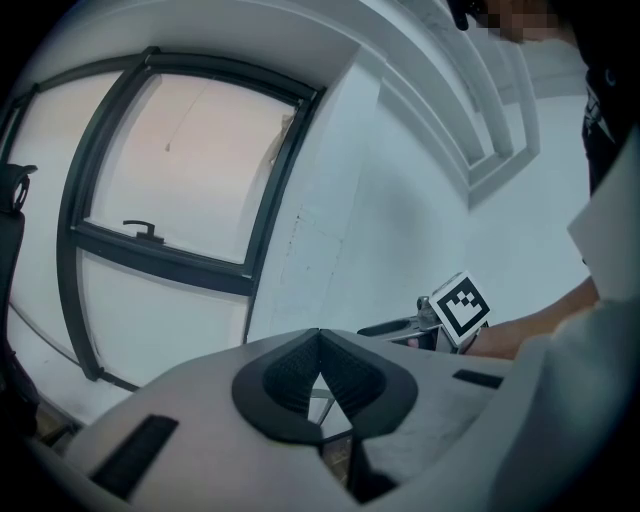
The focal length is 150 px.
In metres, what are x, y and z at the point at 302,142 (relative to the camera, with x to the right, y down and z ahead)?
(-0.059, -0.417, 0.480)

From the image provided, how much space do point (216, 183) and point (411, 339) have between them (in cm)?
69.1

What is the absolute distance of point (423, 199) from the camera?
478mm

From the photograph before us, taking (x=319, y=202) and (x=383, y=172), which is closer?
(x=319, y=202)

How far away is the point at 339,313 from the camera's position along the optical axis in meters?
0.385

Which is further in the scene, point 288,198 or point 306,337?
point 288,198

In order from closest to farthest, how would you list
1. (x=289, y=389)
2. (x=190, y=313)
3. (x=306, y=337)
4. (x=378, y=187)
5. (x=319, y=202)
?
1. (x=289, y=389)
2. (x=306, y=337)
3. (x=319, y=202)
4. (x=378, y=187)
5. (x=190, y=313)

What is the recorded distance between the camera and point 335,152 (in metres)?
0.267

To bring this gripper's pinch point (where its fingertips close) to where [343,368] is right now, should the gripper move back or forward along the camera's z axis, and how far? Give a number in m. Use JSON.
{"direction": "back", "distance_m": 0.037}

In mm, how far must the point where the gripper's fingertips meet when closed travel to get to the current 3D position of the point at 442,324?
147

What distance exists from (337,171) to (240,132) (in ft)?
1.640

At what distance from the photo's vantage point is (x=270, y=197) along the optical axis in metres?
0.498

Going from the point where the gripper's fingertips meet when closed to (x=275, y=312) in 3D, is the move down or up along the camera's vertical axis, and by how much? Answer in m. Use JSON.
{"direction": "down", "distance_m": 0.053}

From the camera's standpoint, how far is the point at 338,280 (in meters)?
0.367

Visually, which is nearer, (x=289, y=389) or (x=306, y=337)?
(x=289, y=389)

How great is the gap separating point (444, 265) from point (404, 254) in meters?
0.366

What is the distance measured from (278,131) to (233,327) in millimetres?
843

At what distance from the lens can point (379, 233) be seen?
0.402m

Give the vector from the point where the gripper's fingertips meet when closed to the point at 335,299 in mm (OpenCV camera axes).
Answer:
(34, 58, 262)

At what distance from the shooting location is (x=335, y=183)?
0.277 meters

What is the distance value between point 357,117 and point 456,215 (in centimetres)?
74.6

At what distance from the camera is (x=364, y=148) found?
29.5cm

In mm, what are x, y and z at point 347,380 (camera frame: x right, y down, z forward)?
(16, 70, 70)

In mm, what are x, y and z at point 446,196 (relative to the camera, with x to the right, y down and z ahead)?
(603, -280, 563)

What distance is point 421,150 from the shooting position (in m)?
0.454

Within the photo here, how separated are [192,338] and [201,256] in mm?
366

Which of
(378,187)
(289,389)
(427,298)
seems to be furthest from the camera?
(378,187)
